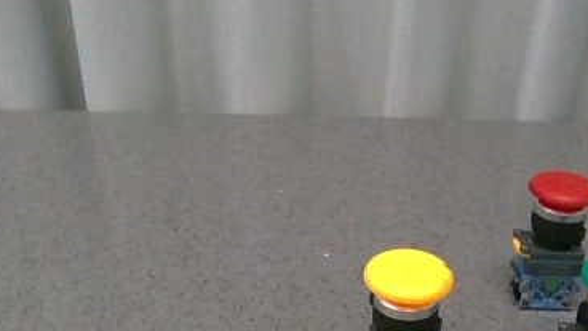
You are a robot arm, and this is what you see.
In this photo, the way the red cap seen at [564, 192] must go, left or right, to reach the yellow button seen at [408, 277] is left.
Considering only the image's vertical axis, the way the red cap seen at [564, 192] lies from the yellow button is up.
